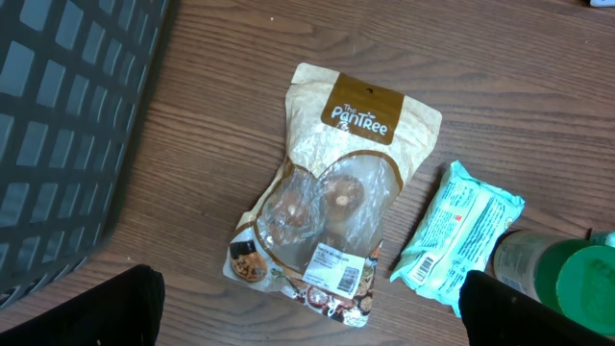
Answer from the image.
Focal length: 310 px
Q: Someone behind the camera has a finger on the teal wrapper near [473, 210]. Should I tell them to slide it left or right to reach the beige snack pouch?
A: left
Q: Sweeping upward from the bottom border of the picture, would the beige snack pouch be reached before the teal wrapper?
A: no
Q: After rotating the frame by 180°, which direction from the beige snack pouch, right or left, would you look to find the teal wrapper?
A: left
